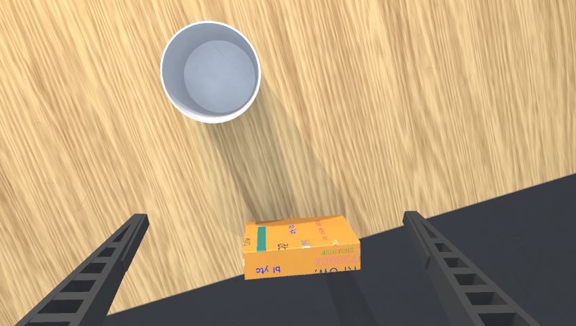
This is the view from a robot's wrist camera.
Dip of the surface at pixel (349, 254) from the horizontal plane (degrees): 0
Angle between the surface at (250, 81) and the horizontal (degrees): 0
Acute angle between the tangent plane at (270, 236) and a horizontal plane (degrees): 90
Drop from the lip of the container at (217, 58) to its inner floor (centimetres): 5.1
